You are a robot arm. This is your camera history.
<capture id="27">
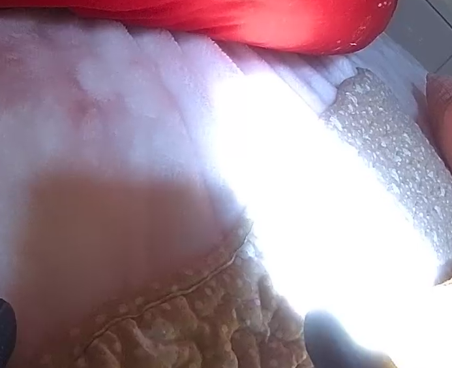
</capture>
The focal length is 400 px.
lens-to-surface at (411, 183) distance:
16.4 in
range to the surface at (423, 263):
12.7 in
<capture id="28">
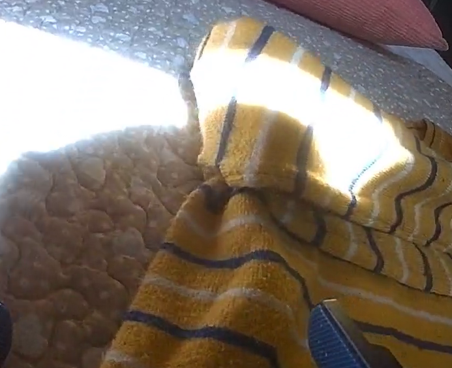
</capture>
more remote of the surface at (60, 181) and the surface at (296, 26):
The surface at (296, 26)
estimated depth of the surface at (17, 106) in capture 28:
7.7 in
